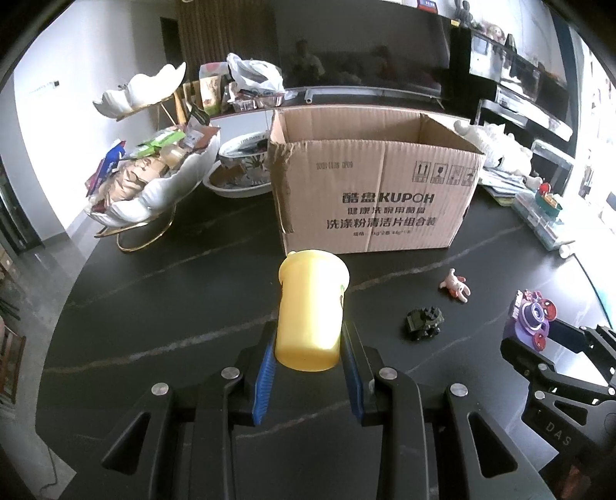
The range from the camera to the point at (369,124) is 11.3 inches.
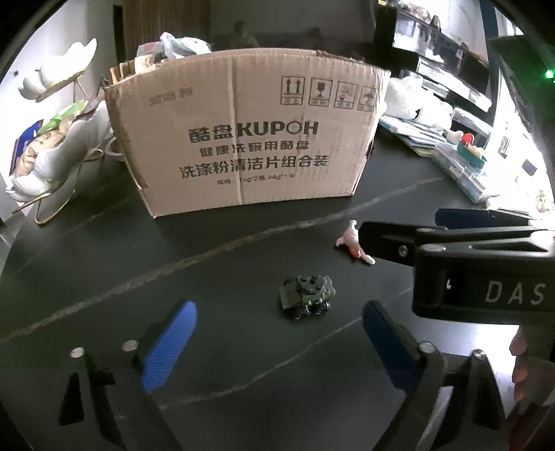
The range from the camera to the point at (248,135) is 6.1 inches.
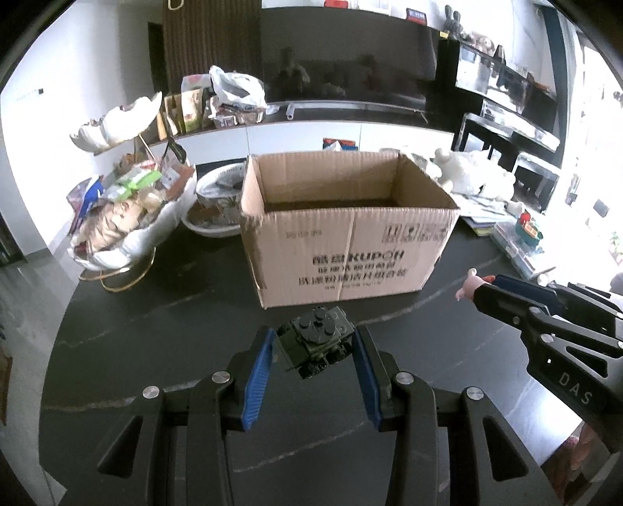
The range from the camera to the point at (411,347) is 10.8 inches.
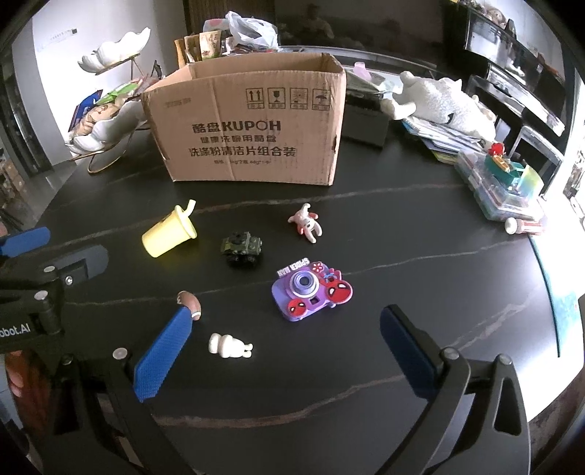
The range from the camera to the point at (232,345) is 6.4 inches.
